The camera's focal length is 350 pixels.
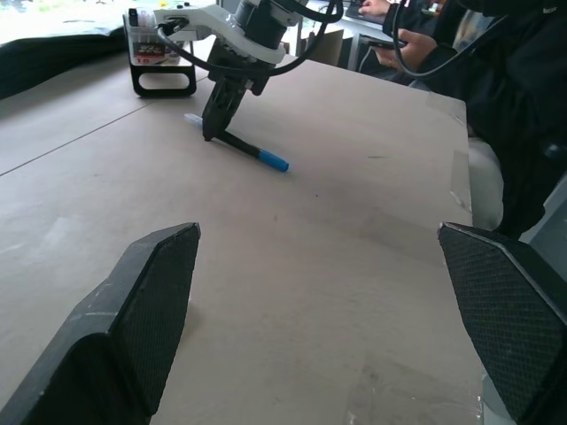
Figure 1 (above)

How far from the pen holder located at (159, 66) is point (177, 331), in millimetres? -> Approximately 431 mm
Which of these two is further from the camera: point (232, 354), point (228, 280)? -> Point (228, 280)
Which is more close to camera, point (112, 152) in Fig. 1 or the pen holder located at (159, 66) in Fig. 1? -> Point (112, 152) in Fig. 1
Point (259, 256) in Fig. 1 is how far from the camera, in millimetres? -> Approximately 258 mm
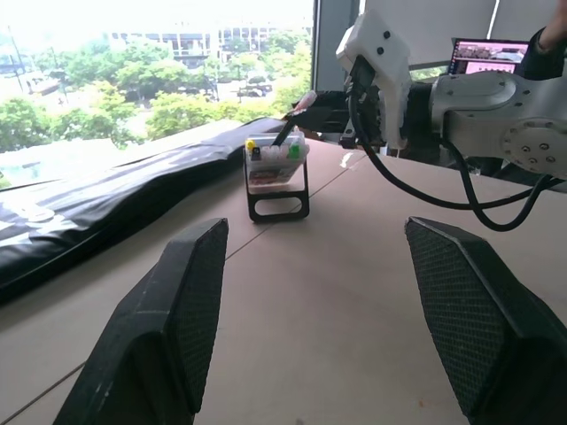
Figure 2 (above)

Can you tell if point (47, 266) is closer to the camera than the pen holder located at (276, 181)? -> Yes
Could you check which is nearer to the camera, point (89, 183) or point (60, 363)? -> Point (60, 363)
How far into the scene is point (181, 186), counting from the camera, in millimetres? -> Approximately 470 mm
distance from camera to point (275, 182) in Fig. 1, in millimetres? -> Approximately 338 mm
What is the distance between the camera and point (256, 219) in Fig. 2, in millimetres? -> Approximately 440 mm
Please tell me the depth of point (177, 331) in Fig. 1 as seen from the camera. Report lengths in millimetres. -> Approximately 80 mm
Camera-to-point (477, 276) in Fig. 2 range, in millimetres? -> Approximately 68 mm
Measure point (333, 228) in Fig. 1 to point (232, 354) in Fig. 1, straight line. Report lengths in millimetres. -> Approximately 138 mm
